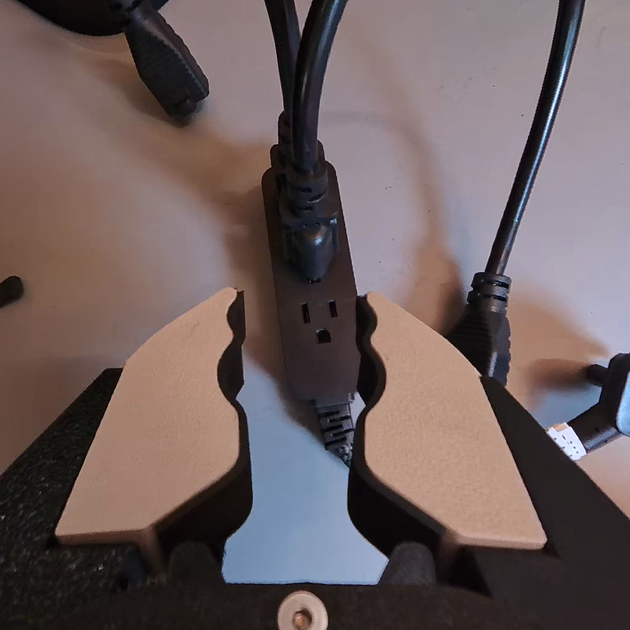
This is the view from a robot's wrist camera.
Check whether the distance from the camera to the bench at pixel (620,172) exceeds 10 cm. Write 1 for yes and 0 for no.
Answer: 1
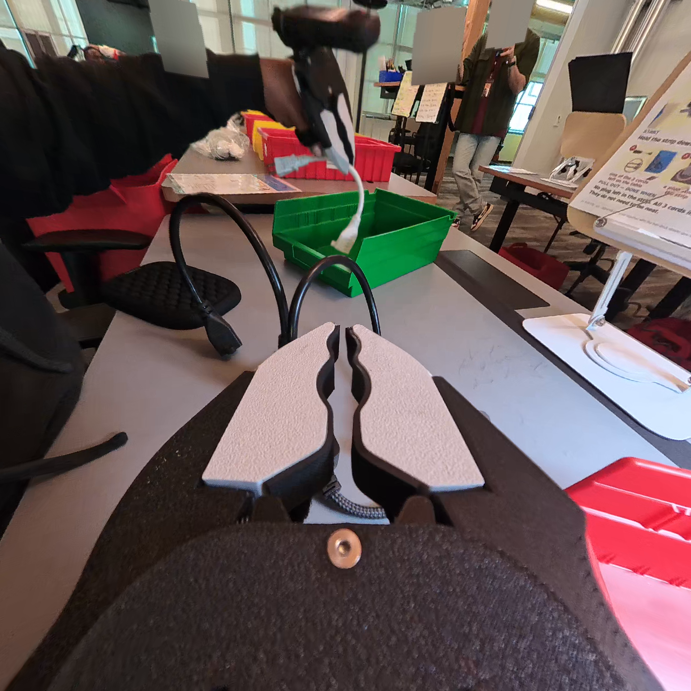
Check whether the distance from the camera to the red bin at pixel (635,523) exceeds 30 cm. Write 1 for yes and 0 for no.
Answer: 0
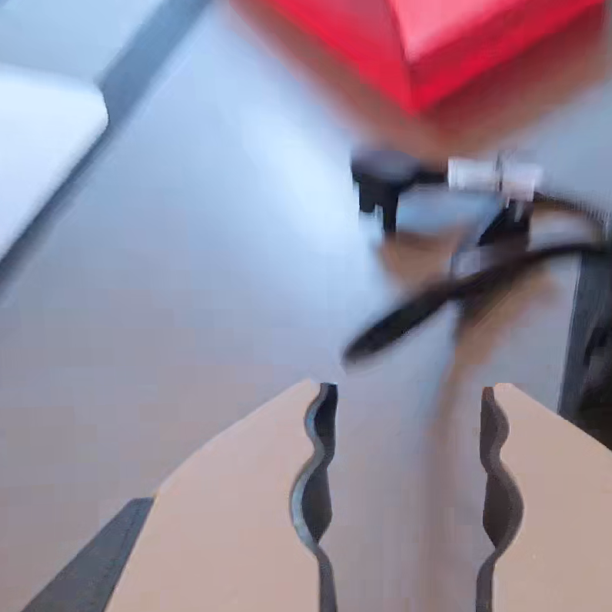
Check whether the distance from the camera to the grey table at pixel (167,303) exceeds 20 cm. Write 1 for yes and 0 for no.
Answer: 1
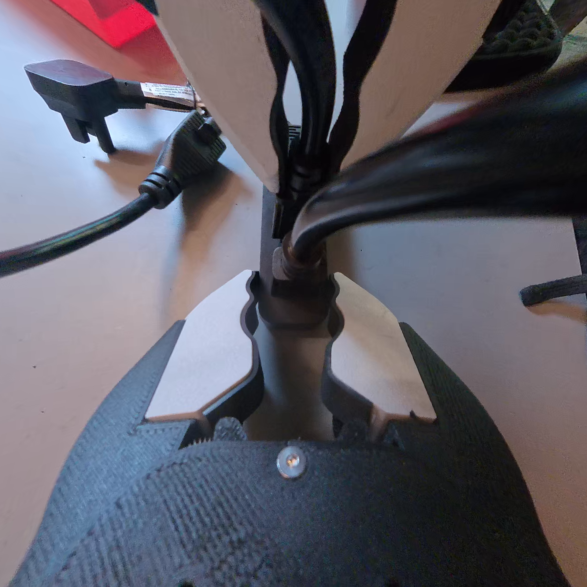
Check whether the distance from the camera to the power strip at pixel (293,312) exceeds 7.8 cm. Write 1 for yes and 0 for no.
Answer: 1
